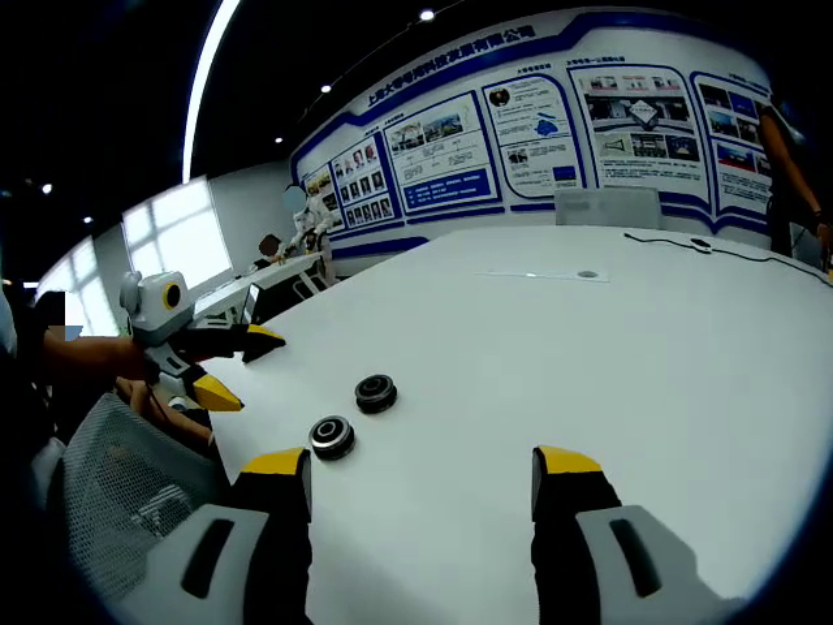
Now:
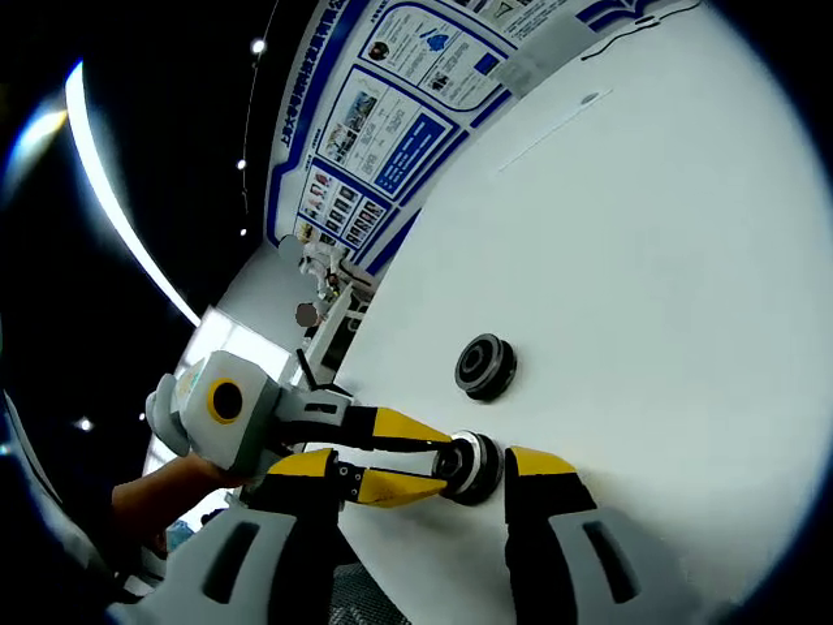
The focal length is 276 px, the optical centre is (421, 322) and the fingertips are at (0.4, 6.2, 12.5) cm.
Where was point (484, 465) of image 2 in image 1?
[342, 440]
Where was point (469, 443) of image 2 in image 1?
[342, 426]
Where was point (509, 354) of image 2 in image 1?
[392, 395]
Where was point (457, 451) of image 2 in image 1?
[333, 424]
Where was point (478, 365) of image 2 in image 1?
[373, 389]
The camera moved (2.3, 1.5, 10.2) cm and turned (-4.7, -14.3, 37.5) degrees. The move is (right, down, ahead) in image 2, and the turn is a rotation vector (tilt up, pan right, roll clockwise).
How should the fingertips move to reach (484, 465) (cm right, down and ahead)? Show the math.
In image 1: (342, 440)
Lens distortion: too large to triangulate
Estimated depth ≈ 12.6 cm
Right of the camera ≈ 3.2 cm
Down from the camera ≈ 7.4 cm
From the fingertips = (right, down, depth) - fingertips = (3.2, 7.4, 12.6) - (0.4, 6.2, 12.5) = (2.8, 1.2, 0.1) cm
Between the fingers? maybe
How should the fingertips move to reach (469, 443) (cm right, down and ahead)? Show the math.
In image 1: (342, 426)
Lens distortion: too large to triangulate
Estimated depth ≈ 14.0 cm
Right of the camera ≈ 2.6 cm
Down from the camera ≈ 6.7 cm
From the fingertips = (right, down, depth) - fingertips = (2.6, 6.7, 14.0) - (0.4, 6.2, 12.5) = (2.2, 0.5, 1.5) cm
Between the fingers? maybe
